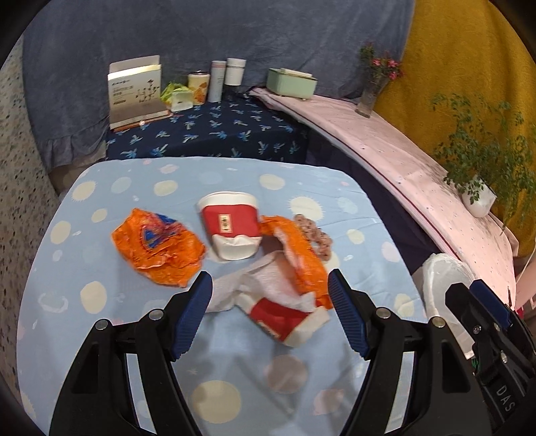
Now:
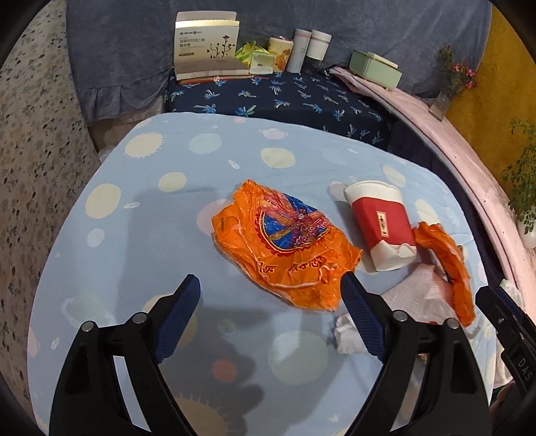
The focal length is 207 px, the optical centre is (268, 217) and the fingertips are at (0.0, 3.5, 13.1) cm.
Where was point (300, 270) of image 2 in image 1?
[152, 258]
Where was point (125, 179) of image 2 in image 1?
[73, 217]
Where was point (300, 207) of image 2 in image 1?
[166, 220]
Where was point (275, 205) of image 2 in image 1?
[151, 221]
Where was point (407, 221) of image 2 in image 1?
[254, 217]
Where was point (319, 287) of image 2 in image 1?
[167, 269]
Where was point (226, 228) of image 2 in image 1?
[120, 239]
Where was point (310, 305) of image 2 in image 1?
[163, 281]
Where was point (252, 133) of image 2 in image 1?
[152, 171]
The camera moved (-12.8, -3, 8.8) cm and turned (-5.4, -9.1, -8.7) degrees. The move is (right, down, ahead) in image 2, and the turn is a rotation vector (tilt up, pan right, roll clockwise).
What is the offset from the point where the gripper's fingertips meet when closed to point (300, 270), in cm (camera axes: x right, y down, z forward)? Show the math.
In image 1: (152, 258)
Lens distortion: too large to triangulate
Depth by eye ≈ 14.4 cm
Right of the camera = (x - centre x) * depth / focal length = (300 - 268) * 14.4 / 207 = 2.2 cm
Down from the camera = (y - centre y) * depth / focal length = (270 - 217) * 14.4 / 207 = 3.7 cm
From the fingertips = (right, down, depth) - fingertips = (2.2, 3.7, 14.4) - (0.0, 3.5, 13.1) = (2.2, 0.2, 1.3) cm
Between the fingers? maybe
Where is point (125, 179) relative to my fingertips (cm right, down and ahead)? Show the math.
In image 1: (73, 217)
Lens distortion: too large to triangulate
Depth by eye ≈ 20.4 cm
Right of the camera ≈ -17.4 cm
Down from the camera ≈ -4.6 cm
From the fingertips = (right, down, depth) - fingertips = (-17.4, -4.6, 20.4) - (0.0, 3.5, 13.1) = (-17.4, -8.1, 7.3) cm
Between the fingers? no
